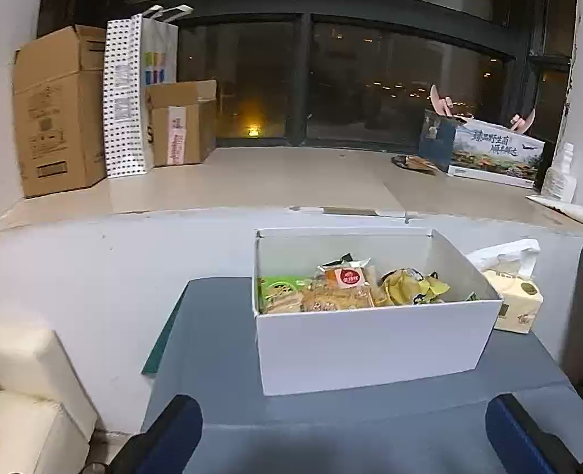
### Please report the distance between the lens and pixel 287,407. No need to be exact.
Approx. 14 inches.

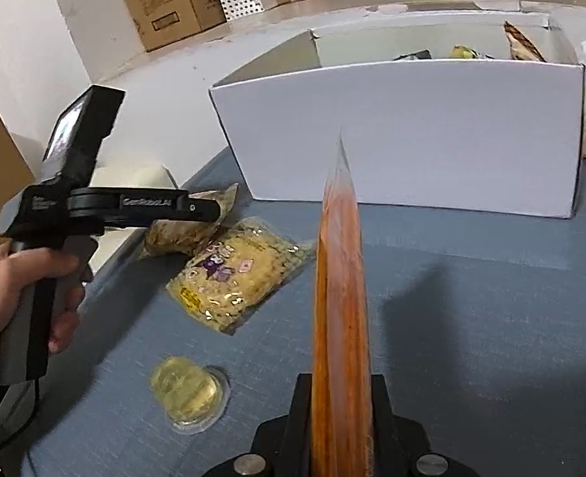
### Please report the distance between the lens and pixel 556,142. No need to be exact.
Approx. 8 inches.

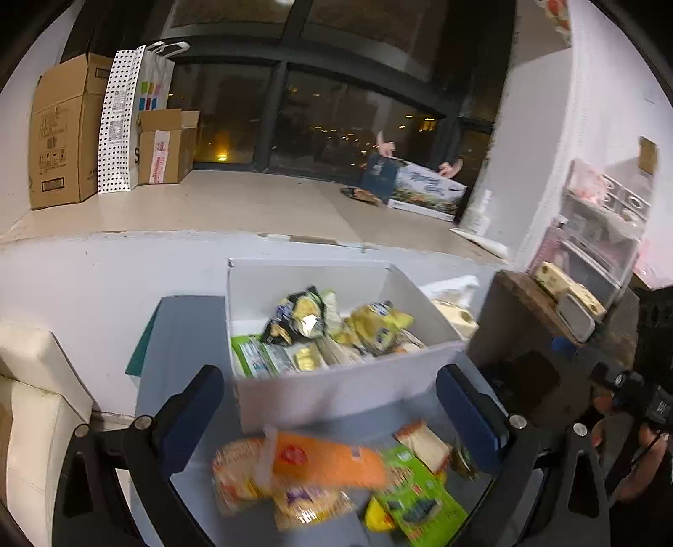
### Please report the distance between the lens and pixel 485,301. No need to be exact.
Approx. 29 inches.

